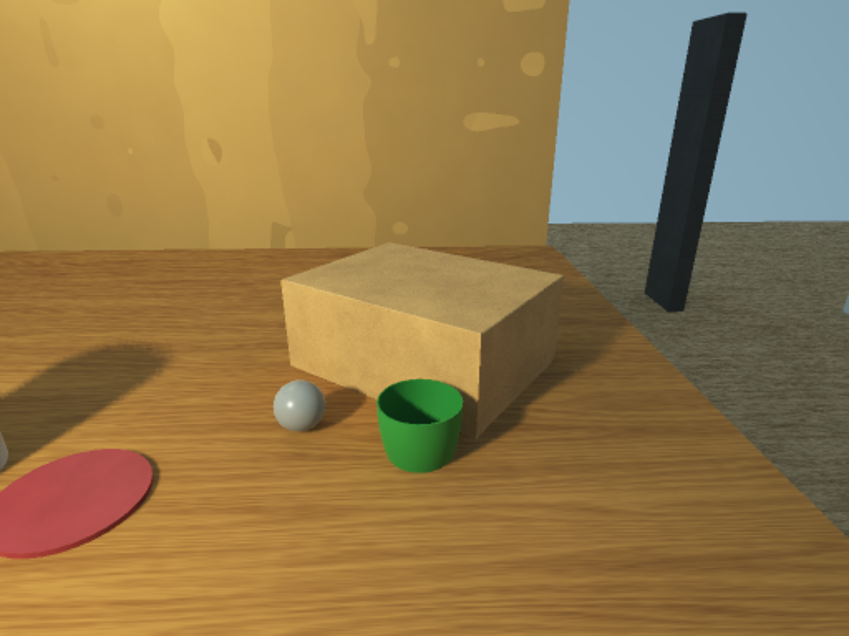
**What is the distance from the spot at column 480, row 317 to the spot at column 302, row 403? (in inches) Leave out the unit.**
5.8

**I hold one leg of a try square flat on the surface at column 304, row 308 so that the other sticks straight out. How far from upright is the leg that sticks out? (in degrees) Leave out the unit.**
90

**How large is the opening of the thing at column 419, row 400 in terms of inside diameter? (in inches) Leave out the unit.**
2.3

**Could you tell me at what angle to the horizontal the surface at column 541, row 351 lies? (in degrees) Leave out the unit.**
90

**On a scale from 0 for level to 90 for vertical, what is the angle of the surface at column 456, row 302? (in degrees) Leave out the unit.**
0

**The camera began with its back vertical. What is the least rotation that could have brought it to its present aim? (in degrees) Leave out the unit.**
23

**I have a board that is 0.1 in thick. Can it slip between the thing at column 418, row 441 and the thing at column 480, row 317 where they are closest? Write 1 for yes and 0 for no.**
1

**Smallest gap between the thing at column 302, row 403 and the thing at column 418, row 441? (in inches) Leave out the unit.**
1.9

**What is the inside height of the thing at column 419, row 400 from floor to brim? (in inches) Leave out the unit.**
1.6

